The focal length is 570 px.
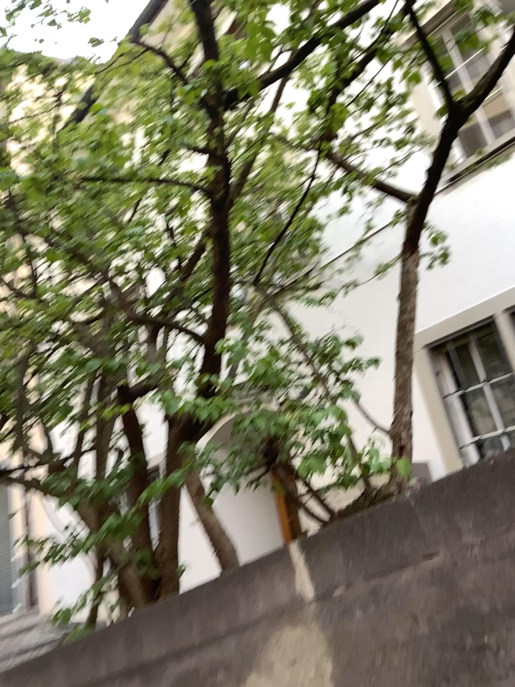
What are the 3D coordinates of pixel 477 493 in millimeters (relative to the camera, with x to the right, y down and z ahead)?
(469, 326, 1231)

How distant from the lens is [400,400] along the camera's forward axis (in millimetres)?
1906

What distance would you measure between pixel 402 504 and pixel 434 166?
1.08 m

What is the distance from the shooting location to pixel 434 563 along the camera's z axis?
1.26 metres

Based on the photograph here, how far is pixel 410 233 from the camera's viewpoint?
2.04 metres

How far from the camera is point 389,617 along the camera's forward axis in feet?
4.23

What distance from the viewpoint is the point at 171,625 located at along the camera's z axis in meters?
1.66

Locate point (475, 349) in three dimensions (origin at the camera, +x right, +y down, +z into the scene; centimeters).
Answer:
(173, 6, 459)

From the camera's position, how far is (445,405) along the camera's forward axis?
4793 millimetres

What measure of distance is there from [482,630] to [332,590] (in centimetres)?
35

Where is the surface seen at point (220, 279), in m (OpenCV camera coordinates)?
(-0.14, -0.23, 2.07)

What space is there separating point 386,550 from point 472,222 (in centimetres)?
383

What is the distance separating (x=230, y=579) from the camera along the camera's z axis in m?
1.56

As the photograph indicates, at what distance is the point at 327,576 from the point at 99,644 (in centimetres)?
90

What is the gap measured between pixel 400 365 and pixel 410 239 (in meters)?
0.45

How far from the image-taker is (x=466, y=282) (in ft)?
15.0

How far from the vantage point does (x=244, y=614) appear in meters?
1.52
